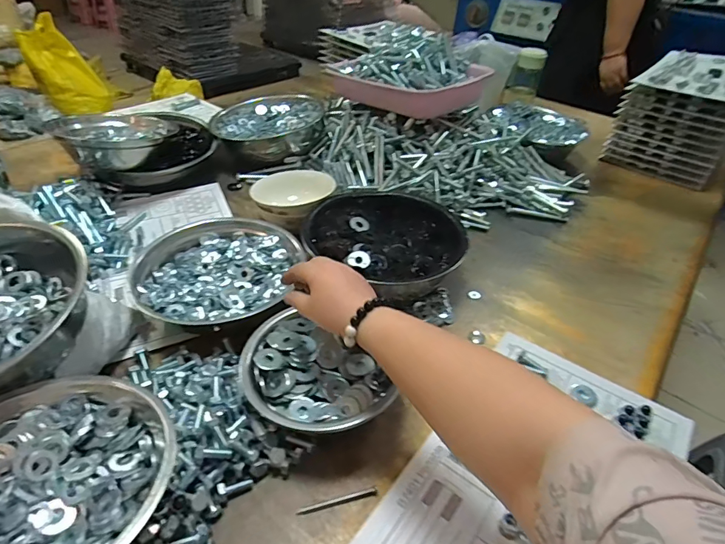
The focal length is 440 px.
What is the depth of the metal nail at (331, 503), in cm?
41.4
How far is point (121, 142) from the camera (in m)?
0.777
